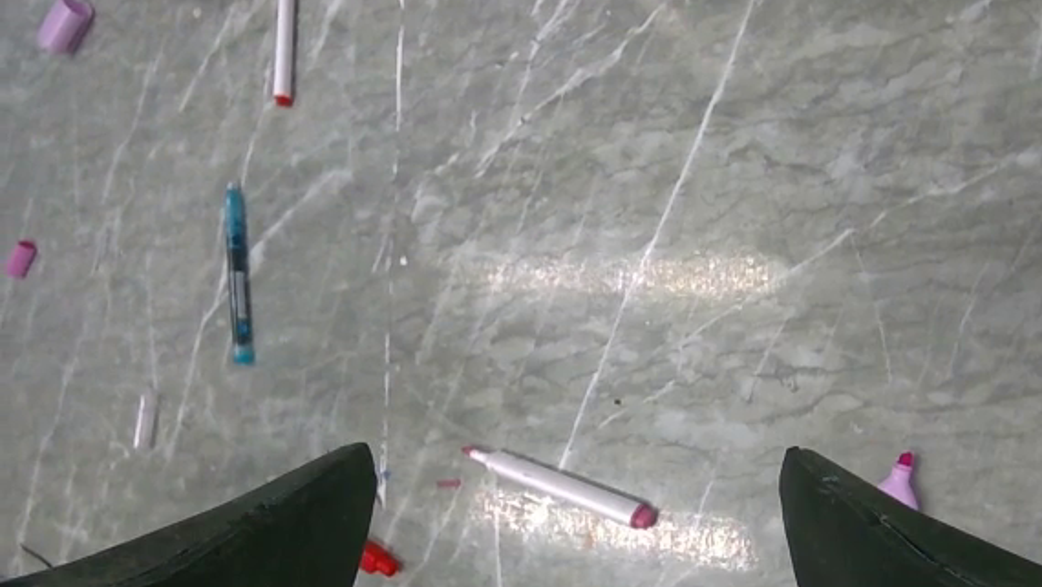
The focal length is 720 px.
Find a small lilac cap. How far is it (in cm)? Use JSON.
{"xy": [64, 22], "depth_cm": 52.7}
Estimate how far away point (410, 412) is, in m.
0.41
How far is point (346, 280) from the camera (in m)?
0.43
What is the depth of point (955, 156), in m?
0.30
